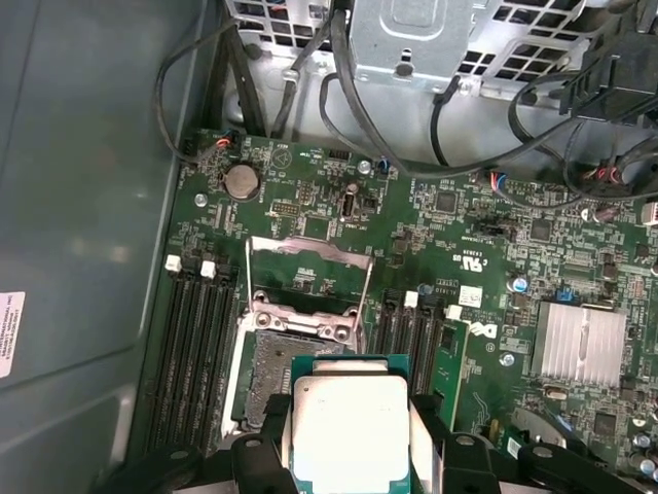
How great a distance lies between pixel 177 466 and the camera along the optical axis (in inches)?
3.87

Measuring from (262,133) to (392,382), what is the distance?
0.177 meters

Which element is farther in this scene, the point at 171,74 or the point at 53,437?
the point at 171,74

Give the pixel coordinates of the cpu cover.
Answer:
[309,244]

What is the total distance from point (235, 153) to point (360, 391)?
0.163 metres

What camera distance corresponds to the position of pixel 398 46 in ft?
0.546

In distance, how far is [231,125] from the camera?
0.268 m

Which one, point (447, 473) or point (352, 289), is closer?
point (447, 473)

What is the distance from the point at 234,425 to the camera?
0.237 meters

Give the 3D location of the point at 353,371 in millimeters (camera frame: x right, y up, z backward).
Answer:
(10, -46, -157)

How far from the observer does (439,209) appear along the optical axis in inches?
9.60

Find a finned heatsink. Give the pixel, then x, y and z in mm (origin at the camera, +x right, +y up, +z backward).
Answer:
(581, 345), at (144, -53, -228)

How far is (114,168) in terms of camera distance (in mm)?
186

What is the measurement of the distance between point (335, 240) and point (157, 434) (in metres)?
0.156

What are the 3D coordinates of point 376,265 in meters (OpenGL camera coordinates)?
(0.030, -0.008, -0.243)

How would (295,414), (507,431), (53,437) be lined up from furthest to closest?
(507,431) → (53,437) → (295,414)

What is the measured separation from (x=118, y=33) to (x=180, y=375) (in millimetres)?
178

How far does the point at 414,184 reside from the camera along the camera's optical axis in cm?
24.6

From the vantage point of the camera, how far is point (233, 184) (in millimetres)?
242
